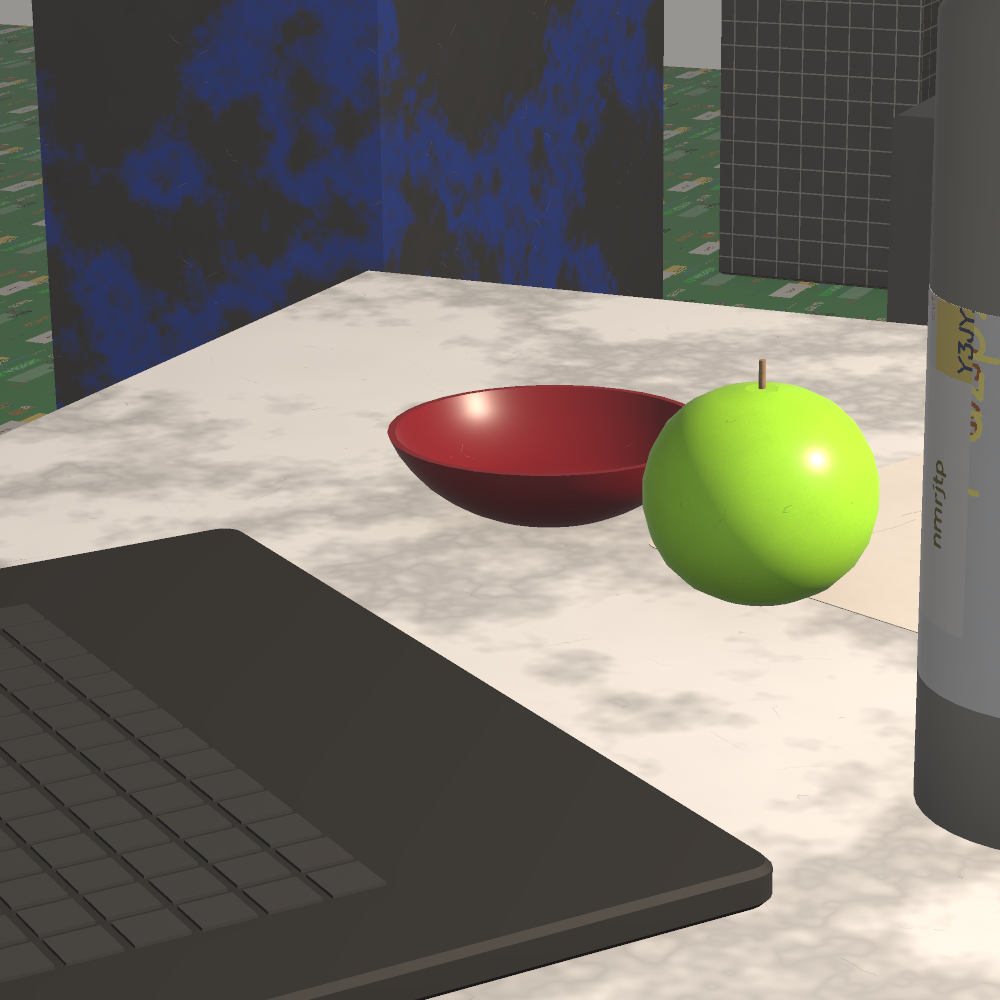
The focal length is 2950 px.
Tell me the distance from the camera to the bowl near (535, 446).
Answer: 119.0 cm.
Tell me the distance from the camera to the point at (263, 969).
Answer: 74.7 cm.
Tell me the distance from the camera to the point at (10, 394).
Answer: 365.7 cm.
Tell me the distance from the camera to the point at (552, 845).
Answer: 81.6 cm.
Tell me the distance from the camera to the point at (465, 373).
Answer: 134.0 cm.
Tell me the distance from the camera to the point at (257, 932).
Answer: 76.7 cm.
